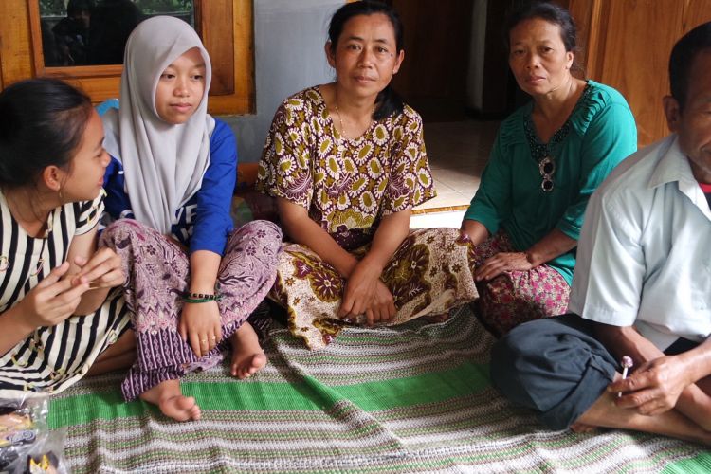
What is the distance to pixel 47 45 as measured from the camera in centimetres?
273

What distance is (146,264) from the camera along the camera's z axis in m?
1.76

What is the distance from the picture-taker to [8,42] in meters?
2.65

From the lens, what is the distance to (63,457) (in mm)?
1391

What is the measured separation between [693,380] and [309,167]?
1.18m

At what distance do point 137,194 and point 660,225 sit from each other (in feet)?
4.18

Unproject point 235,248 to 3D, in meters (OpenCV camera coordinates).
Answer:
(-0.31, 0.03, 1.96)

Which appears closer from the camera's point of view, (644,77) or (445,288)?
(445,288)

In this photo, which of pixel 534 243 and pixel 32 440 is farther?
pixel 534 243

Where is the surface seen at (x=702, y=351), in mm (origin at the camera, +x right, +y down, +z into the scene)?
(734, 241, 1576)

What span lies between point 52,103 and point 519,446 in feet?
4.02

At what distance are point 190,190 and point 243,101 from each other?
111cm

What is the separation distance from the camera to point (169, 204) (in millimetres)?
1985

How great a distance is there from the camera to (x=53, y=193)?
62.9 inches

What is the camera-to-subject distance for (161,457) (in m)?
1.53

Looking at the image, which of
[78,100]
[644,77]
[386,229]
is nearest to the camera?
[78,100]

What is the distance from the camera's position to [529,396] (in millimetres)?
1638

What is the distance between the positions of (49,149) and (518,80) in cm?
129

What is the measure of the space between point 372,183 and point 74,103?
3.20ft

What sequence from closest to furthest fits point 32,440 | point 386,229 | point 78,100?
point 32,440
point 78,100
point 386,229

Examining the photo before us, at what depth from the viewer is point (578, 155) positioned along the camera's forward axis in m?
2.11

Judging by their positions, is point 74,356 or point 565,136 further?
point 565,136

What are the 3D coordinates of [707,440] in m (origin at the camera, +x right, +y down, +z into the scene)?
(0.77, 0.44, 1.63)
